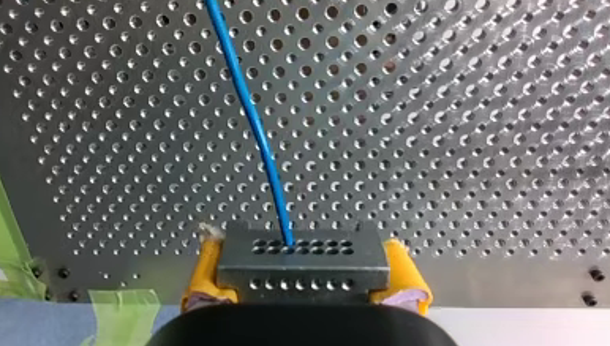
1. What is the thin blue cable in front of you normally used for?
A cable like that is normally used to carry electrical power or signals.
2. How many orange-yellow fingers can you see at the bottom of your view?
Two.
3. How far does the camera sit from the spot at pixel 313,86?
358 mm.
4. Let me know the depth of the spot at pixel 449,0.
323 mm.
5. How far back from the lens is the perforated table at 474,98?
355 mm.
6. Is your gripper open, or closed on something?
It is closed on a grey block with rows of holes.
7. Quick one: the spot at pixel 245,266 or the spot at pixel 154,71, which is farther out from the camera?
The spot at pixel 154,71.
